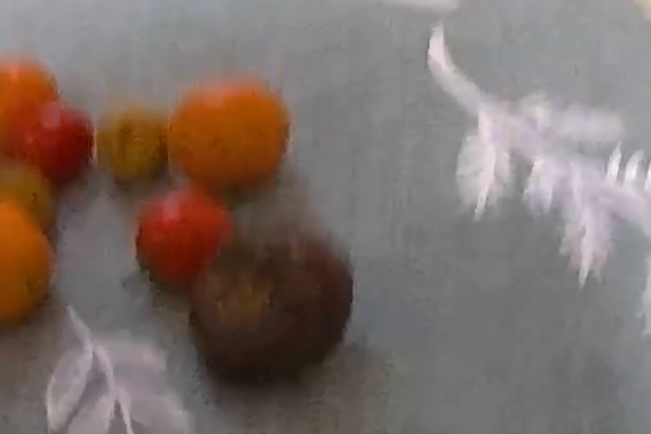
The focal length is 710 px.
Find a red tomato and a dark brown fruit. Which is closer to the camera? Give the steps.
Red tomato: at (181, 226), depth: about 19.4 cm
Dark brown fruit: at (270, 304), depth: about 17.0 cm
Comparison: 17.0 < 19.4
Closer: dark brown fruit
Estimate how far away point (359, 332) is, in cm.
19.1
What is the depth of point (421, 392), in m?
0.177
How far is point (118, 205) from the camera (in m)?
0.232
